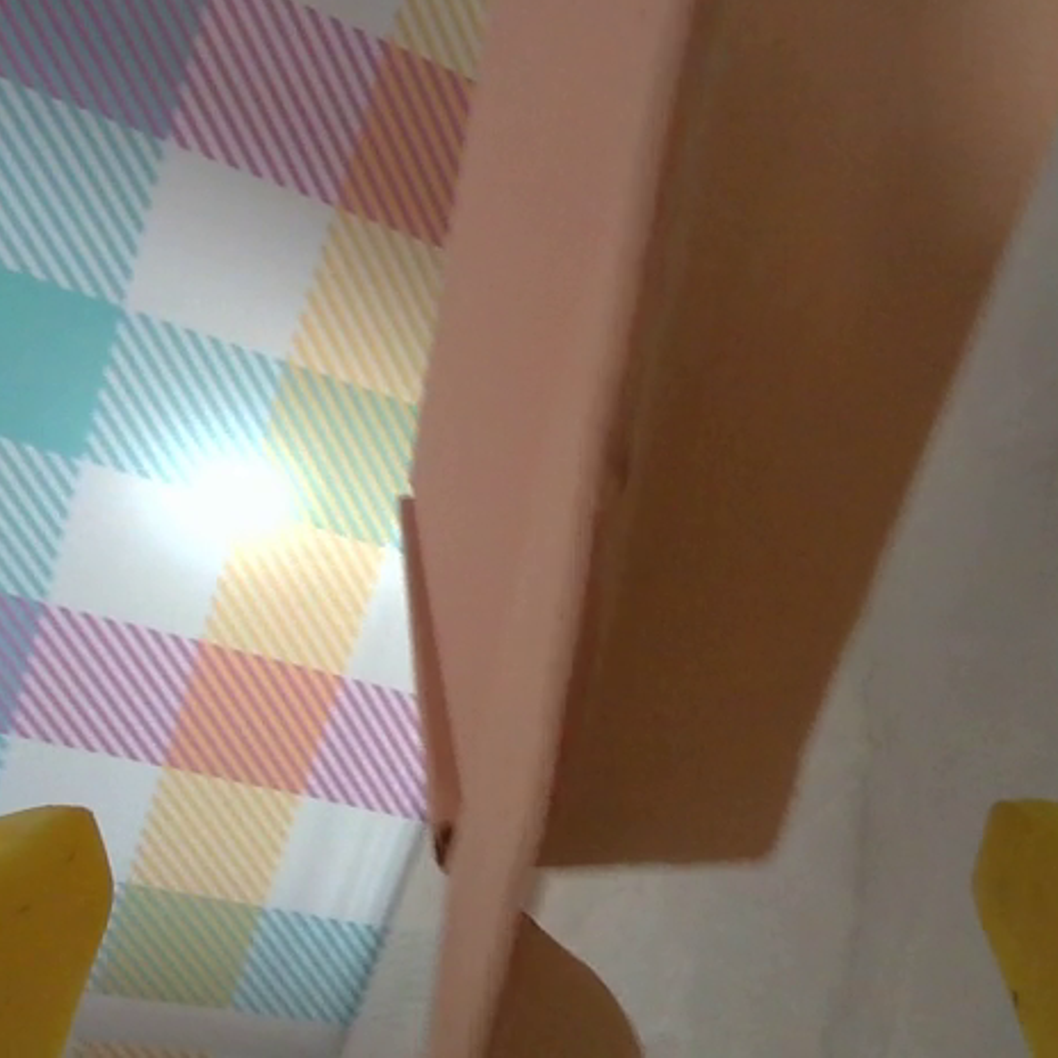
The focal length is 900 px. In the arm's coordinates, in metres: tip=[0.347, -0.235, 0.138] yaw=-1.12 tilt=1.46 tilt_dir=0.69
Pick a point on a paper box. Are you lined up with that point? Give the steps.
Paper box: pixel (728, 420)
Spot straight below the gripper: right of the image
Gap right in the image: about 0.040 m, ignoring height (the point only appears left of the landing spot because of the viewpoint)
Gap up in the image: about 0.027 m
Image right, in the arm's axes = (cos(yaw), sin(yaw)) = (cos(-1.12), sin(-1.12)) = (0.436, -0.900)
Image up, in the arm's axes = (-sin(yaw), cos(yaw)) = (0.900, 0.436)
Move = gap right * image right + gap up * image up = 0.040 * (0.436, -0.900) + 0.027 * (0.900, 0.436) = (0.042, -0.024) m
Goal = tip + move = (0.347, -0.235) + (0.042, -0.024) = (0.389, -0.259) m
Distance to move = sqrt(0.042^2 + (-0.024)^2) = 0.048 m
Lined up (within 0.02 m)? 0.048 >= 0.02, so no
